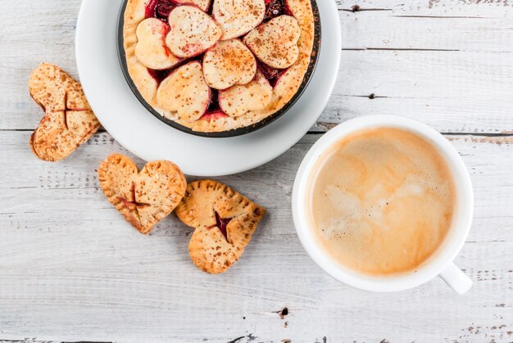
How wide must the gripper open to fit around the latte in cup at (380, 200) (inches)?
3.3 inches
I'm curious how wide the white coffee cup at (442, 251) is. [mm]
96 millimeters
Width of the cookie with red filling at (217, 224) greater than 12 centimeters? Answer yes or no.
no
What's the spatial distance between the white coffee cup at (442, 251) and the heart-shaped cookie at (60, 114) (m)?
0.242 meters
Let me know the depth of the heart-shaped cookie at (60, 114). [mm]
505 millimeters
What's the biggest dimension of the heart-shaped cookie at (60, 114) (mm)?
57 millimeters
